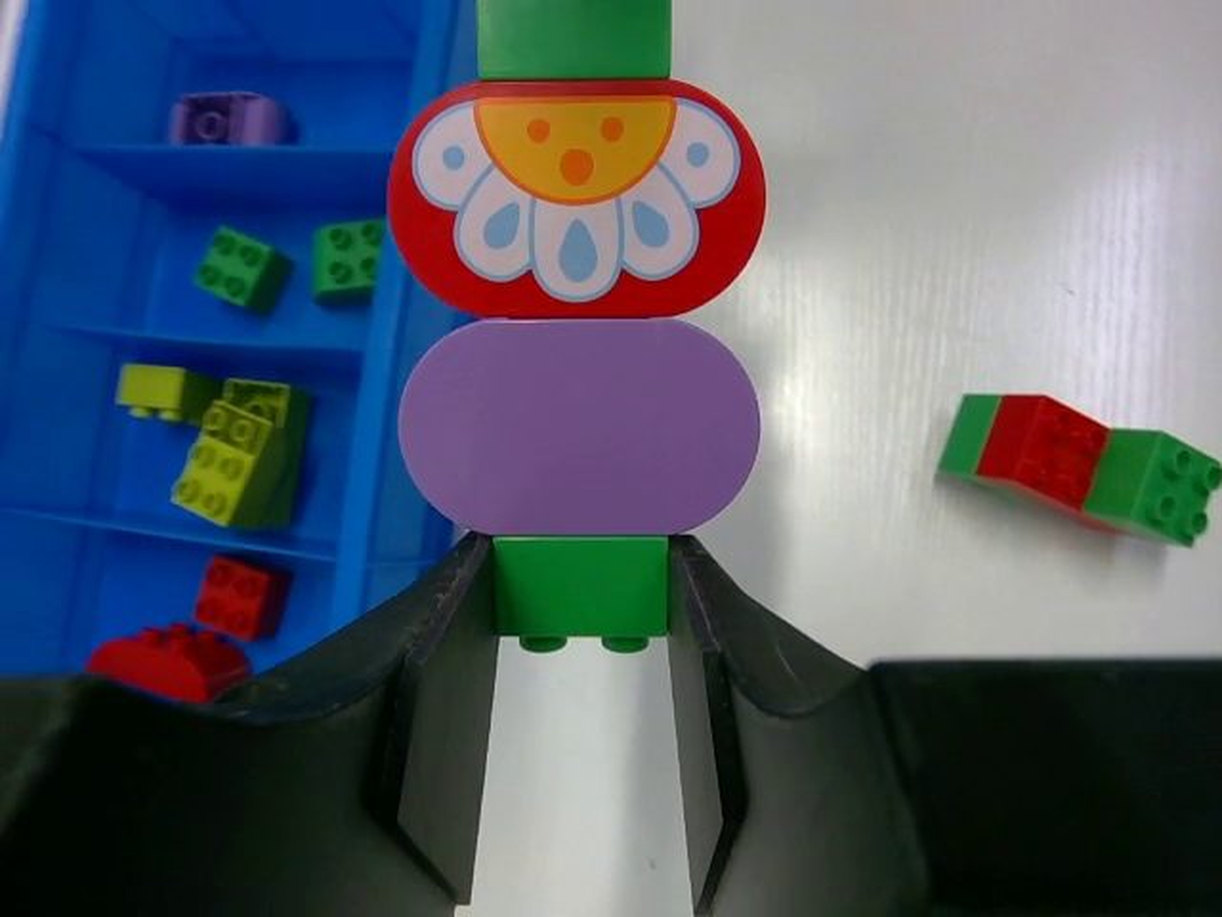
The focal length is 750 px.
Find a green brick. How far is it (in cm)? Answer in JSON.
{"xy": [531, 39], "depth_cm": 12.0}
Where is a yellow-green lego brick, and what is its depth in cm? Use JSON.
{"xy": [172, 392], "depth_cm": 33.6}
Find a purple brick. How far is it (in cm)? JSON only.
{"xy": [231, 119], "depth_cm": 36.8}
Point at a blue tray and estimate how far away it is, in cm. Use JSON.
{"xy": [111, 211], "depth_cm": 35.6}
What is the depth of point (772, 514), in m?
0.31
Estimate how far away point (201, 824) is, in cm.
4.7
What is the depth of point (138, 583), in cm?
36.7
